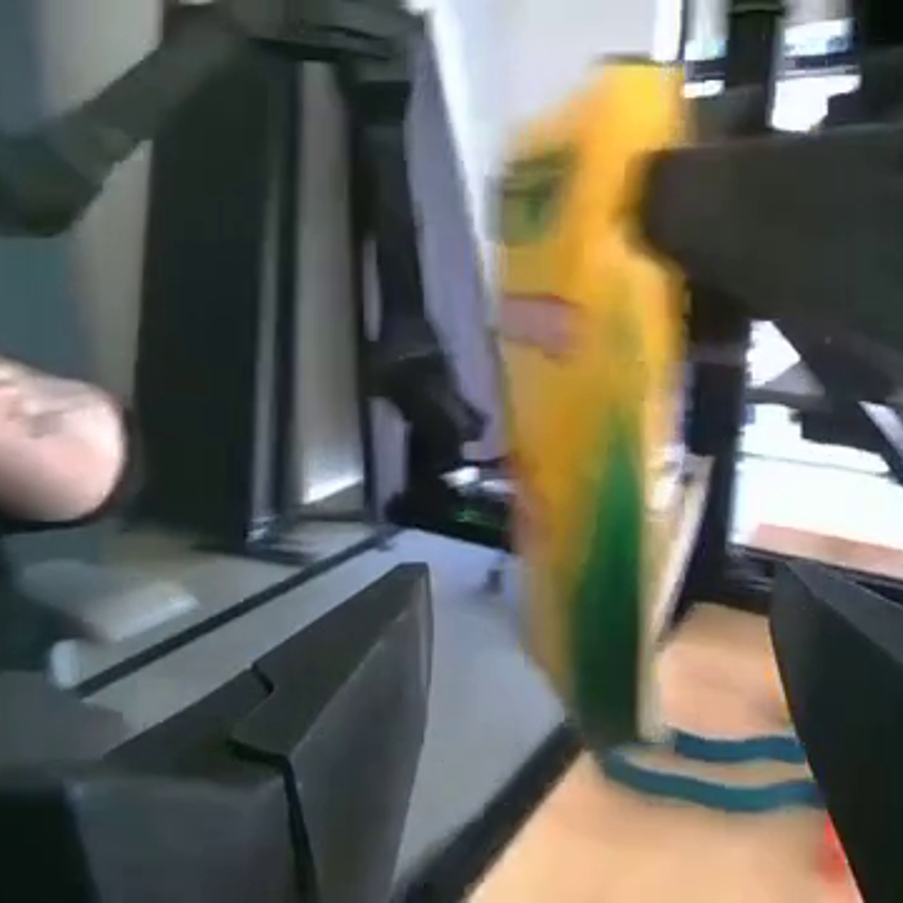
the yellow rectangular packet at 593,297 left/right from fingers (centimetres) = left by 0.4
Up/down to aim the fingers at the yellow rectangular packet at 593,297 (camera frame) = up
the yellow rectangular packet at 593,297 axial distance ahead of gripper (centimetres) = 1.2
